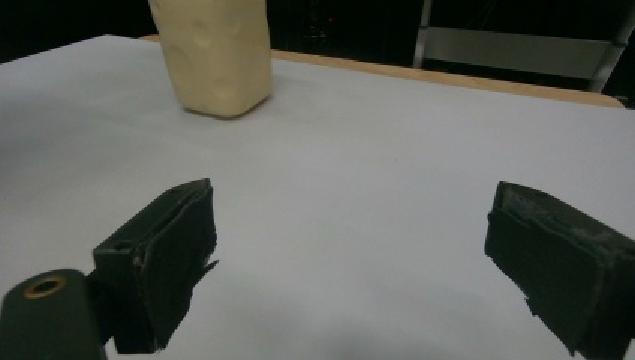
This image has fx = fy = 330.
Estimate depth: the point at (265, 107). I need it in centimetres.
Roughly 34.5 cm from the viewpoint.
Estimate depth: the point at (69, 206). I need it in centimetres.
Roughly 22.6 cm from the viewpoint.
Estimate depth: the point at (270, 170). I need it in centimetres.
Roughly 25.6 cm from the viewpoint.
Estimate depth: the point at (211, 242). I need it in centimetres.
Roughly 9.1 cm from the viewpoint.
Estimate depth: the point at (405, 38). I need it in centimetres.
Roughly 167.5 cm from the viewpoint.
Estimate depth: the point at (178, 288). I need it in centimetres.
Roughly 7.4 cm from the viewpoint.
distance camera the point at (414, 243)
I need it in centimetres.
It's roughly 19.5 cm from the lens.
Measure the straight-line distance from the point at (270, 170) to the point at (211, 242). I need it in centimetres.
Around 16.8 cm.
